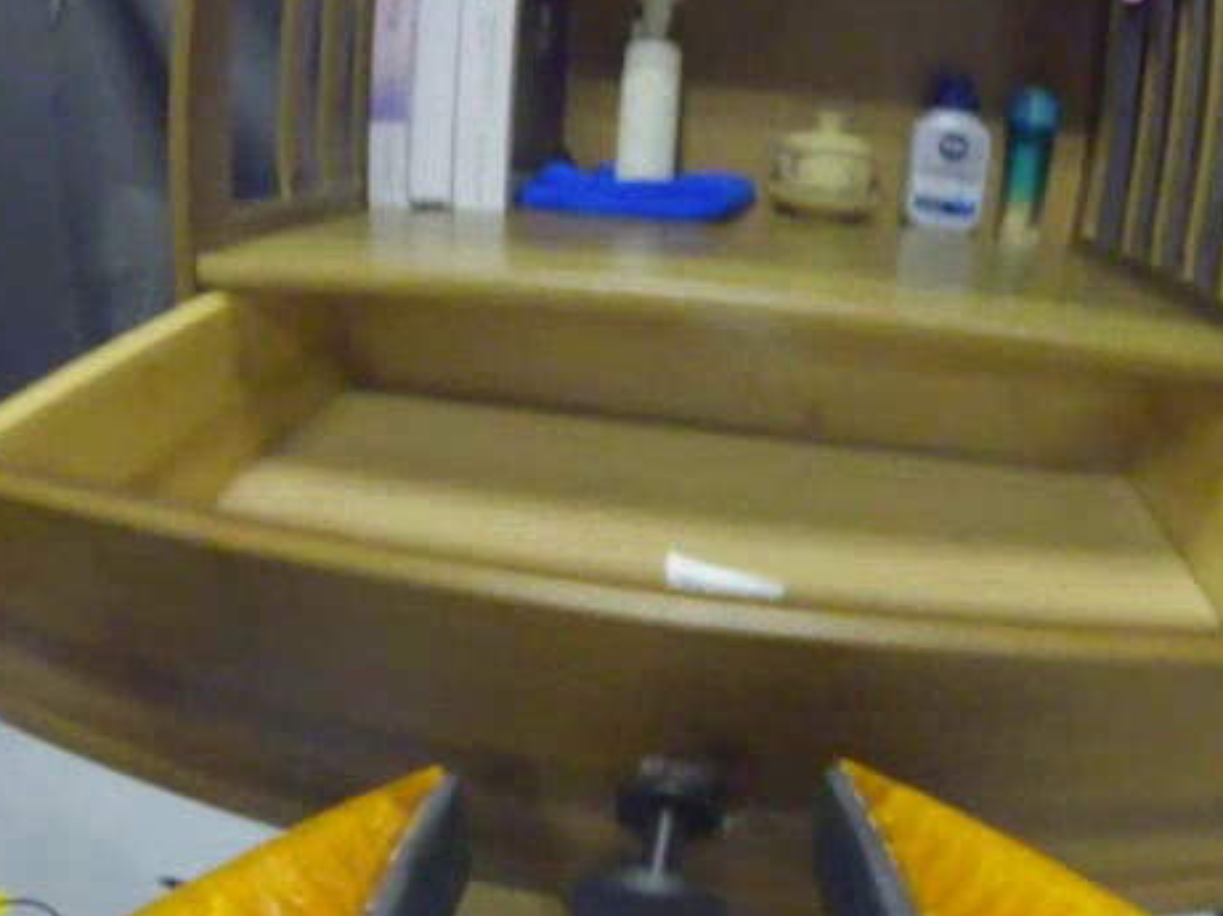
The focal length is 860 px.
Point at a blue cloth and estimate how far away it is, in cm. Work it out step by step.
Position in the image: (696, 200)
Opposite edges: (527, 185), (752, 200)
Size in the image = √((752 − 527)² + (200 − 185)²) = 225 px
Physical size ≈ 14.7 cm
Distance from the camera = focal length × physical size / size in the image = 860 × 14.7 / 225 = 56.2 cm
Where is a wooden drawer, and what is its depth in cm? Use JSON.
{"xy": [293, 537], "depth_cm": 14.7}
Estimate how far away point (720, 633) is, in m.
0.136
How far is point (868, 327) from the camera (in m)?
0.329
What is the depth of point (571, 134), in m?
0.639
